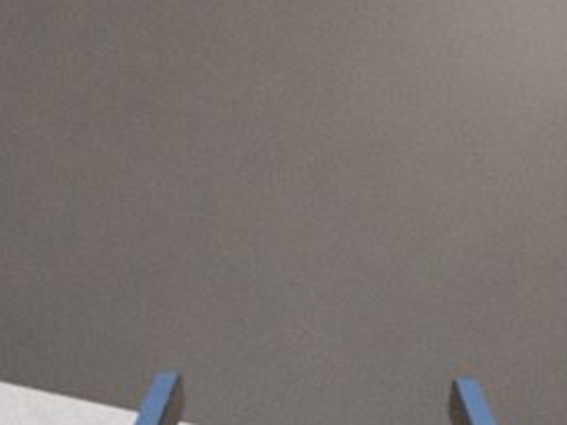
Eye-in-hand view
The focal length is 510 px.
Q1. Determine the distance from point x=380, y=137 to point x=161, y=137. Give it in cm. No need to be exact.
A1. 14 centimeters.

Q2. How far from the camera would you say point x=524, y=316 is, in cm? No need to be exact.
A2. 36 centimeters.

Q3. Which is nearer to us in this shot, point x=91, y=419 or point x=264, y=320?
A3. Point x=264, y=320.

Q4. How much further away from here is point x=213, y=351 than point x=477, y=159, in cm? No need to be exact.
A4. 7 centimeters.

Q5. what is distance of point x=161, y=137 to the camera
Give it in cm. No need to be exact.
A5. 34 centimeters.

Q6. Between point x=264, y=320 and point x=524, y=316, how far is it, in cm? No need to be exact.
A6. 19 centimeters.

